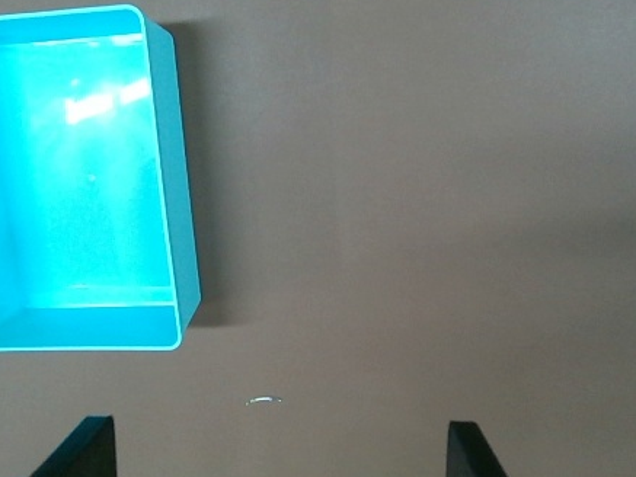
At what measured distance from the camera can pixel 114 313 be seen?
642 mm

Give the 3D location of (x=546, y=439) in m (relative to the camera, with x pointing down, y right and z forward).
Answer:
(0.234, 0.265, 0.651)

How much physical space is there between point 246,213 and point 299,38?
191 millimetres

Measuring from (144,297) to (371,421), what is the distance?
303 mm

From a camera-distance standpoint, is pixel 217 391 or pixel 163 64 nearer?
pixel 163 64

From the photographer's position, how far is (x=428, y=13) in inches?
21.86

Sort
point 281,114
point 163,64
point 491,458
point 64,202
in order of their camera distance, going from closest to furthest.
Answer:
point 491,458
point 163,64
point 281,114
point 64,202

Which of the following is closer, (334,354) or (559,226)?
(559,226)

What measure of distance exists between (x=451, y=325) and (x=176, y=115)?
0.37 metres

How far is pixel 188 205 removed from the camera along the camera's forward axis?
1.993 ft

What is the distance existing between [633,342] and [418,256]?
0.26 m

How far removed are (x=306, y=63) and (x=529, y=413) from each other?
46.3 cm

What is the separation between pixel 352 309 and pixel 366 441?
0.554 ft

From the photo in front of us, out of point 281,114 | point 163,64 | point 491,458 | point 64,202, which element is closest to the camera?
point 491,458

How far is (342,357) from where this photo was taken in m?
0.65

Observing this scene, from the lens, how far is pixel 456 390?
2.119ft

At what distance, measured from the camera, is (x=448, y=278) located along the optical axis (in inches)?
24.26

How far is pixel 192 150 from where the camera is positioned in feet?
1.99

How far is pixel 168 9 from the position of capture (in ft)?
1.89

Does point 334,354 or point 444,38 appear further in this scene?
point 334,354

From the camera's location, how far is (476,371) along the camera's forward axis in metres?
0.64

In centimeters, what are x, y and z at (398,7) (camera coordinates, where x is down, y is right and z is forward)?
(-22.8, 7.9, 55.7)

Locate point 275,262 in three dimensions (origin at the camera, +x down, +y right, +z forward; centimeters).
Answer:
(2.7, -4.7, 62.9)
